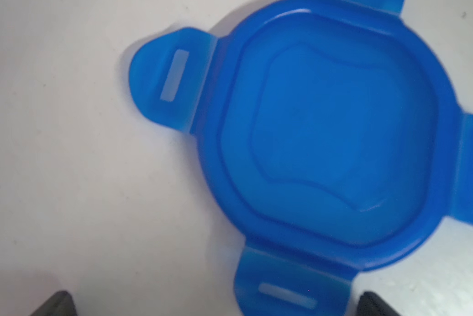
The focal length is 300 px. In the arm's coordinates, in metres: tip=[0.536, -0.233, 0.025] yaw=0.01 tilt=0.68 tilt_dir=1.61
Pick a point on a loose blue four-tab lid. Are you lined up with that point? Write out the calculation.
Loose blue four-tab lid: at (330, 139)
Where the gripper would land if lowered straight down: (203, 295)
Gap right in the image: about 0.042 m
Gap up in the image: about 0.047 m
Image right, in the arm's axes = (cos(yaw), sin(yaw)) = (cos(0.01), sin(0.01)) = (1.000, 0.010)
Image up, in the arm's axes = (-sin(yaw), cos(yaw)) = (-0.010, 1.000)
Move = gap right * image right + gap up * image up = 0.042 * (1.000, 0.010) + 0.047 * (-0.010, 1.000) = (0.042, 0.047) m
New position = tip + move = (0.536, -0.233) + (0.042, 0.047) = (0.578, -0.186) m
Distance to move = sqrt(0.042^2 + 0.047^2) = 0.063 m
Lined up (within 0.02 m)? 0.063 >= 0.02, so no
